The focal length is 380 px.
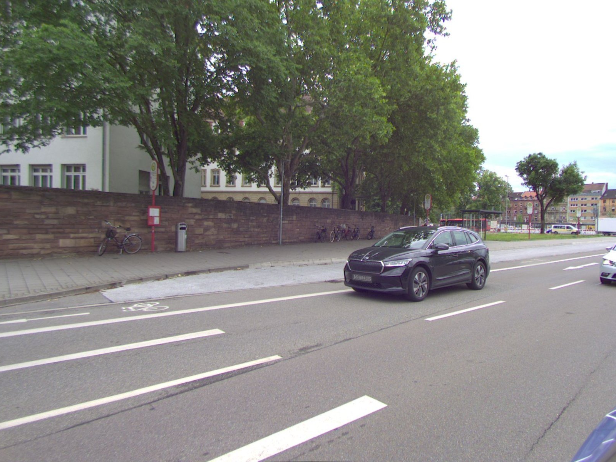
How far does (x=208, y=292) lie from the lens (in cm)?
902

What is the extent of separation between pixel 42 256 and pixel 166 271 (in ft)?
16.2

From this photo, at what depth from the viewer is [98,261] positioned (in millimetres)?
12267

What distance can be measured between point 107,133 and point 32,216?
10579mm

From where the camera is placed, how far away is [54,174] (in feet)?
73.3

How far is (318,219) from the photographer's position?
81.1ft

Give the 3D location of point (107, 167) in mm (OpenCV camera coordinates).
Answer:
(-11294, -3435, 21592)

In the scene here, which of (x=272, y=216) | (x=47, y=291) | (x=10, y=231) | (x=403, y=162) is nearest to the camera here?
(x=47, y=291)

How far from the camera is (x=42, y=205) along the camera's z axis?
1265 centimetres

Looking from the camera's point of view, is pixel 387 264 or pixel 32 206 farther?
pixel 32 206

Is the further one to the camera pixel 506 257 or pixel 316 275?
pixel 506 257

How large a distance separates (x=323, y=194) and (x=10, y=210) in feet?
168

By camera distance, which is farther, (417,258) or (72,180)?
(72,180)

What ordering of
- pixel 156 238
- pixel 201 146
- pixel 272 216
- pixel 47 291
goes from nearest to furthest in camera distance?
pixel 47 291
pixel 156 238
pixel 201 146
pixel 272 216

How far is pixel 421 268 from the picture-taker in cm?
818

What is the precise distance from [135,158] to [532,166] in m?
50.2

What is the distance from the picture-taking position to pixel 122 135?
22594 millimetres

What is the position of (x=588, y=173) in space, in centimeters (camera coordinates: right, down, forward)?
(3759, -744, 5091)

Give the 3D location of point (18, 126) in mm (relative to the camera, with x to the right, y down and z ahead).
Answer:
(-10247, -3550, 13598)

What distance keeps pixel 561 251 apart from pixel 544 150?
31620 millimetres

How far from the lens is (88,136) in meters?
21.8

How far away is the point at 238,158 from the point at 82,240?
889cm

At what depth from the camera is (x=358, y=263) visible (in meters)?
8.68
